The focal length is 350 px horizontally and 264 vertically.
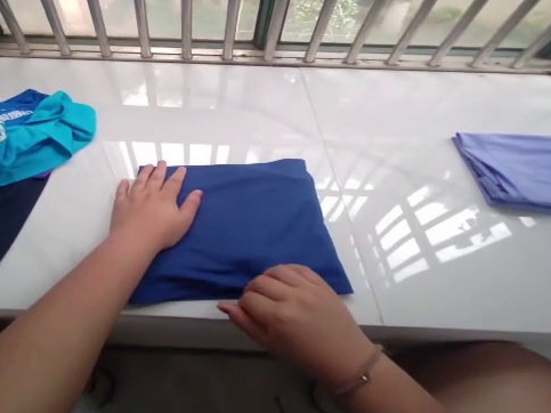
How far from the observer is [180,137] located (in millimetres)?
1188

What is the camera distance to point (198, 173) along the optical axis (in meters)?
0.570

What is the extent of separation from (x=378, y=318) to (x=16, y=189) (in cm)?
54.5

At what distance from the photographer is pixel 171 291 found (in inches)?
19.07

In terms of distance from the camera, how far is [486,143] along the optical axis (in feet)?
2.347

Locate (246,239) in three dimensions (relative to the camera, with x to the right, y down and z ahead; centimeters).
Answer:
(-4.1, 5.4, 51.3)

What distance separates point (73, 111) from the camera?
1.814 ft

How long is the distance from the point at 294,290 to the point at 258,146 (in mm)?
975

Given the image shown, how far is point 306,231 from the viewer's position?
53.6 cm

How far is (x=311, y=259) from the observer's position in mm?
515

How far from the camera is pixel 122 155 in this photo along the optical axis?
1238 mm

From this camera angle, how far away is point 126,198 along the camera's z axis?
519mm

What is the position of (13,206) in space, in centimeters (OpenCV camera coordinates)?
(-38.9, 1.0, 49.2)

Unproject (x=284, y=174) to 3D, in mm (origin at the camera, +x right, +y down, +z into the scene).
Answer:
(13, -66, 582)
